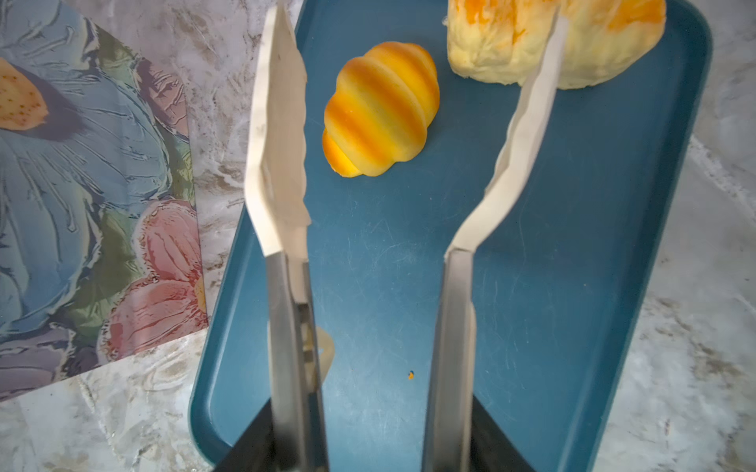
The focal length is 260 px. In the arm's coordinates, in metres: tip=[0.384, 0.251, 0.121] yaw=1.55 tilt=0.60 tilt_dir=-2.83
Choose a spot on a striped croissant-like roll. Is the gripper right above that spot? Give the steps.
Striped croissant-like roll: at (382, 107)
Where the gripper would land: (402, 325)
Error right in the picture: about -0.007 m
Error up in the picture: about 0.126 m
Picture right, in the arm's axes = (cos(yaw), sin(yaw)) = (cos(1.55), sin(1.55)) = (0.021, 1.000)
Picture up, in the arm's axes = (-sin(yaw), cos(yaw)) = (-1.000, 0.021)
Move = error right * picture right + error up * picture up = -0.007 * (0.021, 1.000) + 0.126 * (-1.000, 0.021) = (-0.126, -0.004) m
New position = tip + move = (0.384, 0.251) + (-0.126, -0.004) = (0.258, 0.247) m
Distance to move = sqrt((-0.126)^2 + (-0.004)^2) = 0.126 m
Lined up (within 0.02 m)? 0.126 >= 0.02, so no
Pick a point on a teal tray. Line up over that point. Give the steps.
Teal tray: at (565, 262)
Where the gripper would land: (402, 325)
Error right in the picture: about 0.105 m
Error up in the picture: about 0.042 m
Picture right, in the arm's axes = (cos(yaw), sin(yaw)) = (cos(1.55), sin(1.55)) = (0.021, 1.000)
Picture up, in the arm's axes = (-sin(yaw), cos(yaw)) = (-1.000, 0.021)
Move = error right * picture right + error up * picture up = 0.105 * (0.021, 1.000) + 0.042 * (-1.000, 0.021) = (-0.040, 0.106) m
New position = tip + move = (0.384, 0.251) + (-0.040, 0.106) = (0.344, 0.357) m
Distance to move = sqrt((-0.040)^2 + 0.106^2) = 0.113 m
Lined up to begin with (within 0.02 m)? 0.113 >= 0.02, so no
